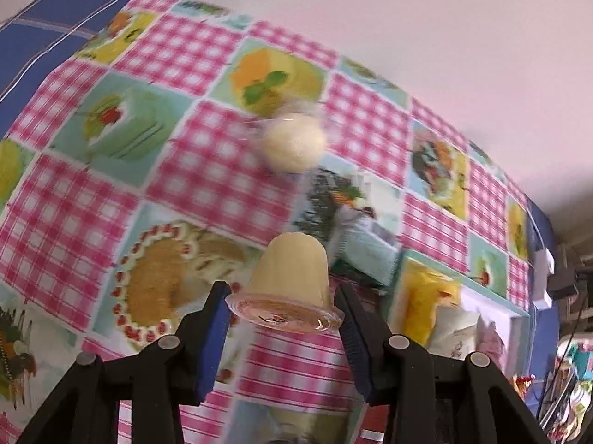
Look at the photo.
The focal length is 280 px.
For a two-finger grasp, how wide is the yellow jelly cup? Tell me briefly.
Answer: Probably around 41 millimetres.
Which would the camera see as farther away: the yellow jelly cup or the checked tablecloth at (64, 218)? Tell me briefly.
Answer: The checked tablecloth, by depth.
